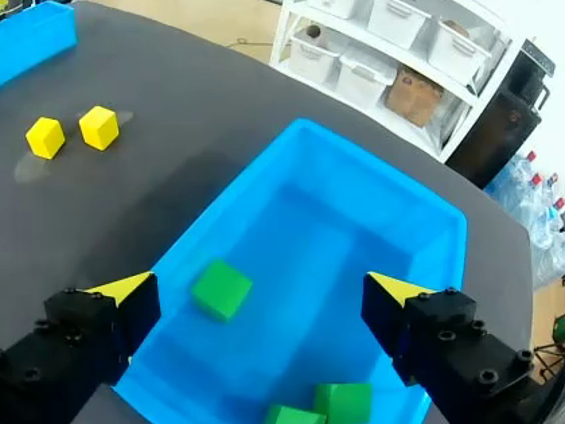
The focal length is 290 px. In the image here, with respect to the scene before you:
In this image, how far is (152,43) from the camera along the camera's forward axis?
1.241 ft

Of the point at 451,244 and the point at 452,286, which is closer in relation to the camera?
the point at 452,286

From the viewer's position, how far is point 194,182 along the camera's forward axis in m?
0.25

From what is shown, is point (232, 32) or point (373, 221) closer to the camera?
point (373, 221)

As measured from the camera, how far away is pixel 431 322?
6.8 centimetres

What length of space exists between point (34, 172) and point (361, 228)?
337 mm

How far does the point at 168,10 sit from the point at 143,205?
2738 mm

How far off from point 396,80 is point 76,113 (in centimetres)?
148.4

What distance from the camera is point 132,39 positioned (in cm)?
37.7

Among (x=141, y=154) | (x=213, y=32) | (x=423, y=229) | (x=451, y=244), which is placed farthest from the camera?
(x=213, y=32)

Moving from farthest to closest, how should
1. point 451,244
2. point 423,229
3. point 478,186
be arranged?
point 478,186 → point 423,229 → point 451,244

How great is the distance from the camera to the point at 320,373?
18.4 cm

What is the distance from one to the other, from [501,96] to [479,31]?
48.0 centimetres

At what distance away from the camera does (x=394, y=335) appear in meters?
0.09

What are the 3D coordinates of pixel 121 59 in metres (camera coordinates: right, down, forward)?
(-0.247, -0.226, 0.338)

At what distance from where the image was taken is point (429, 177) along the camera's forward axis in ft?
1.09

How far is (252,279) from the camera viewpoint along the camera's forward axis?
0.698 feet

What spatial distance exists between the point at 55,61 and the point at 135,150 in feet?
0.96

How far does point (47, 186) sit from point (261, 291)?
228 mm

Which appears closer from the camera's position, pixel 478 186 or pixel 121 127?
pixel 121 127

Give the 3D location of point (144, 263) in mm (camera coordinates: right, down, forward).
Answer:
(-106, 42, 201)

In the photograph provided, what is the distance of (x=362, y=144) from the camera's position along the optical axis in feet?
1.10

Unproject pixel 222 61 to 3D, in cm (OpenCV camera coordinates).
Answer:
(-9.0, -22.6, 37.9)
